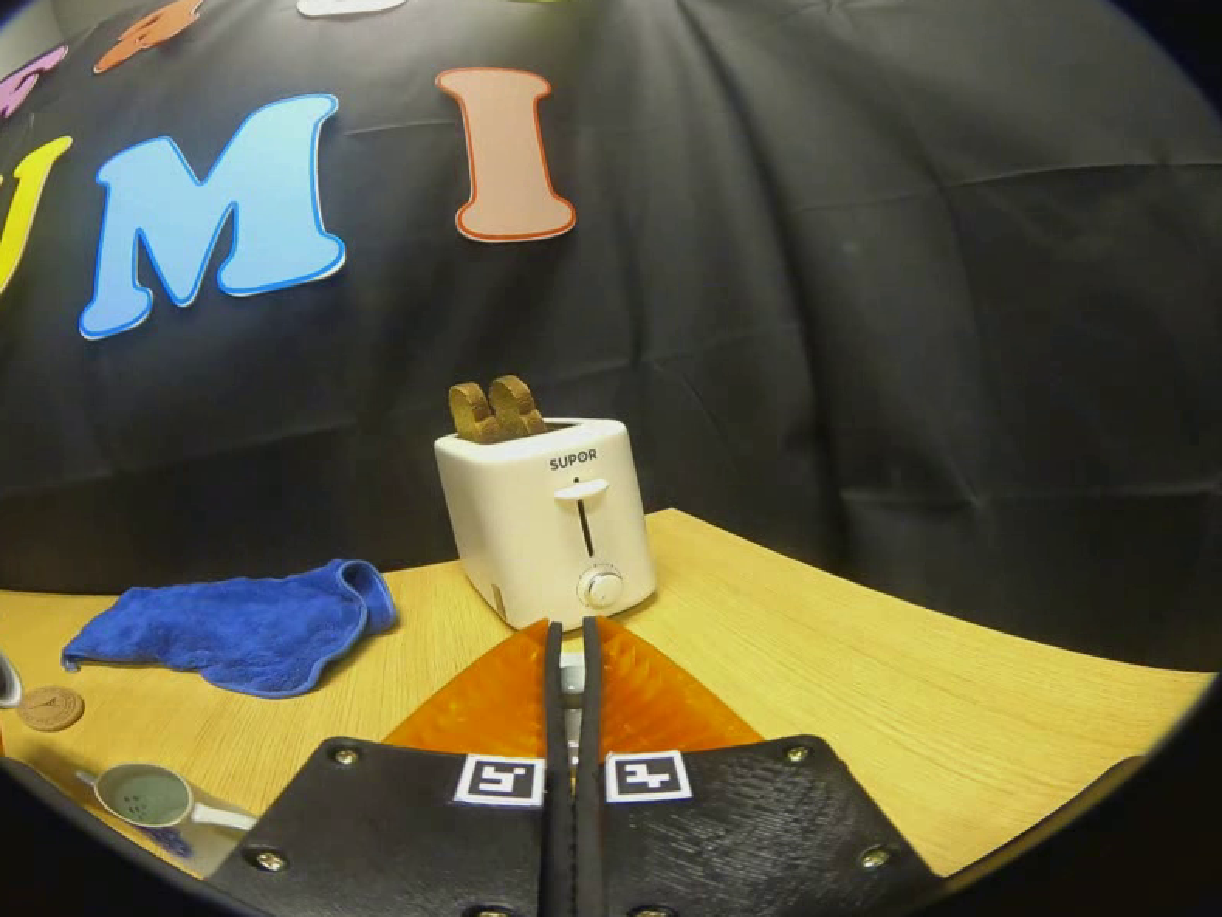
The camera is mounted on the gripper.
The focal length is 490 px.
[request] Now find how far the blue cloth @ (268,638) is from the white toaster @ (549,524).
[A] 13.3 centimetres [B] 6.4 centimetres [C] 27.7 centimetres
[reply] [C]
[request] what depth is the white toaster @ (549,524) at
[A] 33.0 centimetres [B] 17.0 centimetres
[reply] [A]
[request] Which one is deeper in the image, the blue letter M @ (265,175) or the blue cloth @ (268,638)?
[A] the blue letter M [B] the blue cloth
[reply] [A]
